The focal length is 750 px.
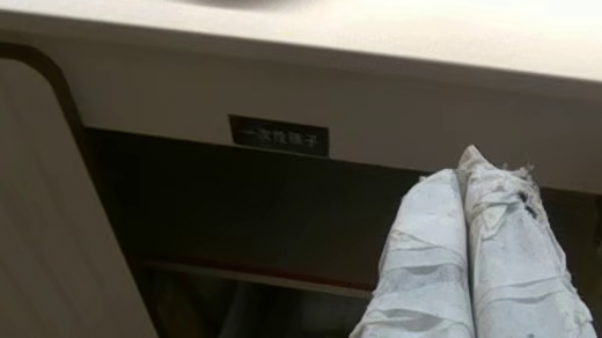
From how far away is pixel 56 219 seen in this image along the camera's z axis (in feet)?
2.033

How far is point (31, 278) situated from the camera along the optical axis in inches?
27.83

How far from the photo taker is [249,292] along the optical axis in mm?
1134

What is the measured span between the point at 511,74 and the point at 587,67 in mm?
44

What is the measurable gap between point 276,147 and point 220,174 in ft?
1.383

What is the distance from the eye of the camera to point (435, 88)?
43.7 cm

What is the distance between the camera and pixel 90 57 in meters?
0.494

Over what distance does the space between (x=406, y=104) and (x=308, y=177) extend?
1.577 feet

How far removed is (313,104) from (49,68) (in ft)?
0.553

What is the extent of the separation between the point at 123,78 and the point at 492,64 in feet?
0.773

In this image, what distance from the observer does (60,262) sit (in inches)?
26.43

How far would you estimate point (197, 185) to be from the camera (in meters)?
0.933

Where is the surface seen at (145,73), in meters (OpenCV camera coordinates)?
(-0.095, -0.059, 0.494)

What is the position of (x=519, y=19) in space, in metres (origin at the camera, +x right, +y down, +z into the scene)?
(0.131, -0.090, 0.442)

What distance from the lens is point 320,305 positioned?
3.410 ft

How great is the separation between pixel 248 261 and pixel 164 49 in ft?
1.386

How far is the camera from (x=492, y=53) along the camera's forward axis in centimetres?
42.0

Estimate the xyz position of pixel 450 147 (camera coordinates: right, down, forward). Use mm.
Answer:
(97, -14, 475)
